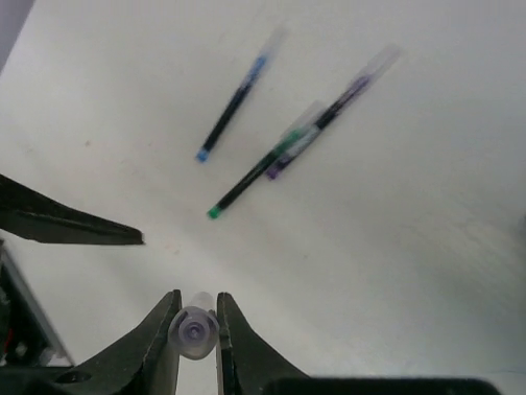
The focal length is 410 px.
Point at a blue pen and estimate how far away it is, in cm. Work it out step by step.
Location: (269, 50)
Edges: (199, 160), (282, 29)
Apparent size = sqrt((282 - 199)^2 + (160 - 29)^2) = 155 px
Actual size: about 14.1 cm
Depth = focal length * actual size / apparent size = 410 * 14.1 / 155 = 37.3 cm
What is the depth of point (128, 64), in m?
0.476
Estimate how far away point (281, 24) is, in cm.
37.3
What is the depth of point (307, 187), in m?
0.352
